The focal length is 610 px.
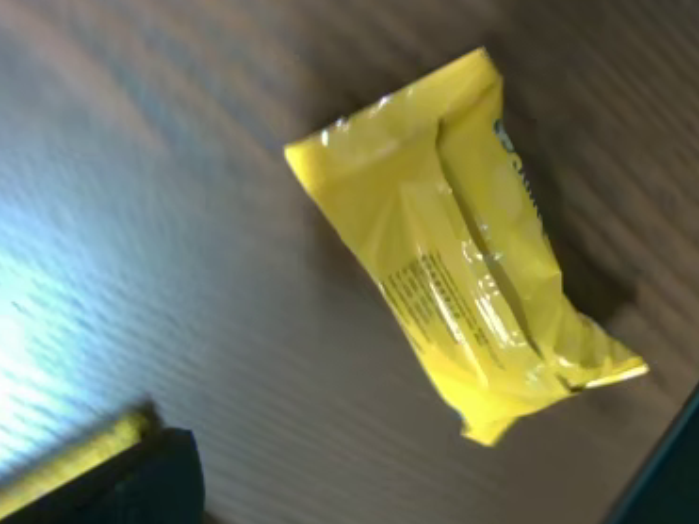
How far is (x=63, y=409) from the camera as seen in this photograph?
0.620 feet

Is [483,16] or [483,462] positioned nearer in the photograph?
[483,16]

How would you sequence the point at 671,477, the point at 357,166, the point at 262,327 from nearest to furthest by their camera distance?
1. the point at 357,166
2. the point at 262,327
3. the point at 671,477

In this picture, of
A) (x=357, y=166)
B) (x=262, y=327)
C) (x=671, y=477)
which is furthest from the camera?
(x=671, y=477)

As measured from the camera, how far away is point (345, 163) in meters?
0.170

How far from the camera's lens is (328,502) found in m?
0.208

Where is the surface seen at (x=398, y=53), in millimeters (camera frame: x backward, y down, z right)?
(-180, -62, 15)

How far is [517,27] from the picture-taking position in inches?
7.20

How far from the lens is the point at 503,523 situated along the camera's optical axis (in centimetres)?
22.1

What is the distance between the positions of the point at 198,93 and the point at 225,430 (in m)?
0.100

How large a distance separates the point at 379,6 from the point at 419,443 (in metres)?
0.140

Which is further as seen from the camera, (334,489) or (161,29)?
(334,489)

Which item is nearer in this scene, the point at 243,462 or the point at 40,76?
the point at 40,76

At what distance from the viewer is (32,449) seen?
0.190 m

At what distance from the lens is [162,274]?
0.184 meters

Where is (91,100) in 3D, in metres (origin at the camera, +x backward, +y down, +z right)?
(-0.172, -0.042, -0.066)

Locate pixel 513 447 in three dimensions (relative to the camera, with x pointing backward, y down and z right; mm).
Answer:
(-215, 67, 59)

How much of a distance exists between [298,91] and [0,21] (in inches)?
2.89

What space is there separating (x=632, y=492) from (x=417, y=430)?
9.4cm

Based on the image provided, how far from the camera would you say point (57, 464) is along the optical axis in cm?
18.2

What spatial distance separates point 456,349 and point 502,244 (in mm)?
33

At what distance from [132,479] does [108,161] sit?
0.375 feet

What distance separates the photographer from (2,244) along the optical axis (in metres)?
0.177
